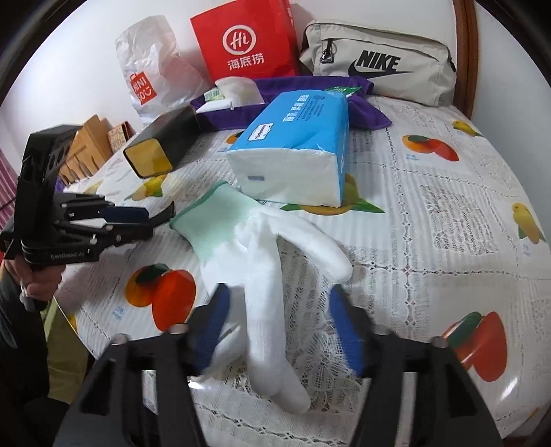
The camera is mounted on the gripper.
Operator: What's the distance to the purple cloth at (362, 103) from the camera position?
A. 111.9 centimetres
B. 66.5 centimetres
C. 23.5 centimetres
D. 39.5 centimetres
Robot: C. 23.5 centimetres
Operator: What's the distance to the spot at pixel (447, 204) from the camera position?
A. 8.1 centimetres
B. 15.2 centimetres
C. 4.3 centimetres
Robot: B. 15.2 centimetres
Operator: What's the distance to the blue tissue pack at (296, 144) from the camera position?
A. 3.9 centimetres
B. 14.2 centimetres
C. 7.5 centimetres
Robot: B. 14.2 centimetres
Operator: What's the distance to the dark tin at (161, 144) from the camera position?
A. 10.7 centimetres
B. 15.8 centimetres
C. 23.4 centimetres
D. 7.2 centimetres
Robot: C. 23.4 centimetres
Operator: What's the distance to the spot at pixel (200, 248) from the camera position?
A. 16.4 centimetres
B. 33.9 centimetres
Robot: A. 16.4 centimetres
